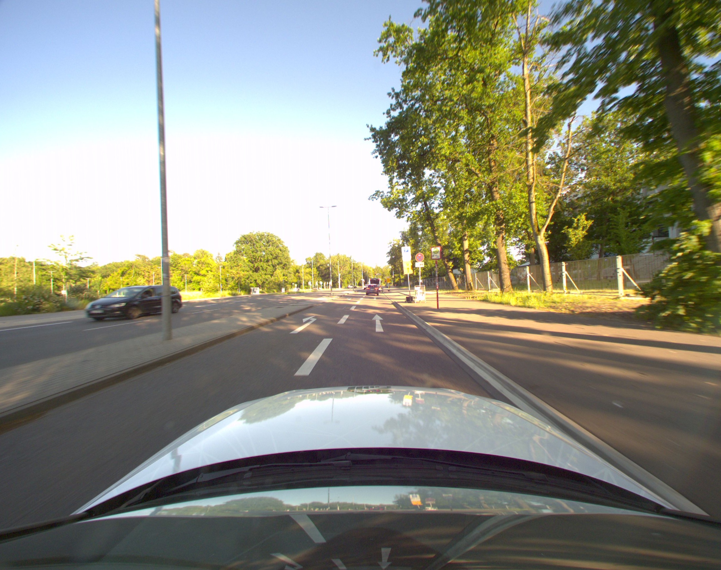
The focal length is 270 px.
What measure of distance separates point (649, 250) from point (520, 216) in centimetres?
1079

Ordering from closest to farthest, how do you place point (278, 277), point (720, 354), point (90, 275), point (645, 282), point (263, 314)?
point (720, 354) → point (645, 282) → point (263, 314) → point (90, 275) → point (278, 277)

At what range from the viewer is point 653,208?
6.96m

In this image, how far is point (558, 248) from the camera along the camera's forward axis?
34166 millimetres

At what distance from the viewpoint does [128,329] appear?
31.2 feet

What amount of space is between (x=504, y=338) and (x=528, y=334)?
2.52 feet

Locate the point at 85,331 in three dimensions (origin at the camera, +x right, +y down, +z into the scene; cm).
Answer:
(-963, 162, 927)

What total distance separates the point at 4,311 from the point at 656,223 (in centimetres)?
3281

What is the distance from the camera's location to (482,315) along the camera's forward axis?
972 cm

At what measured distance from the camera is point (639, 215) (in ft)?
23.2

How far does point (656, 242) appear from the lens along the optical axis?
267 inches

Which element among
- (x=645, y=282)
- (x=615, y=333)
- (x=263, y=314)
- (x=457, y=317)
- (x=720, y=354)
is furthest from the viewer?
(x=263, y=314)

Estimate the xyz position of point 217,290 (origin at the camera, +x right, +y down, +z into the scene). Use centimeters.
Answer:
(-2429, 113, 4414)

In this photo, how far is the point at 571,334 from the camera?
609 cm

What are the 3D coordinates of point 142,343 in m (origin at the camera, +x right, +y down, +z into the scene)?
(-5.40, 1.43, 6.53)

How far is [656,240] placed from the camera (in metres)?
6.77

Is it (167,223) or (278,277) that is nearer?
(167,223)

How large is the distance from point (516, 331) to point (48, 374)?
912cm

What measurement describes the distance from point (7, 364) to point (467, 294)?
76.2 ft

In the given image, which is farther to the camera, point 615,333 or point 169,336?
point 169,336

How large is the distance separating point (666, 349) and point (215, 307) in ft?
69.1

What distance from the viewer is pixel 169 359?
552 centimetres
